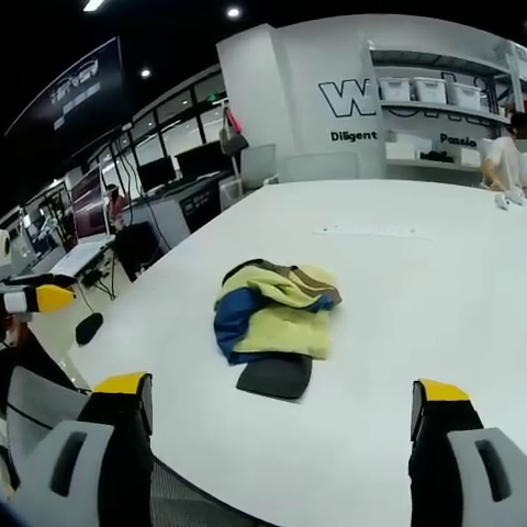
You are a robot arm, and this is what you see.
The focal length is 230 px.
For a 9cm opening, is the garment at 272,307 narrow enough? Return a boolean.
false
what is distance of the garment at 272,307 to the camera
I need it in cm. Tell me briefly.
From the viewpoint of this photo, the garment at 272,307 is 34.5cm away.
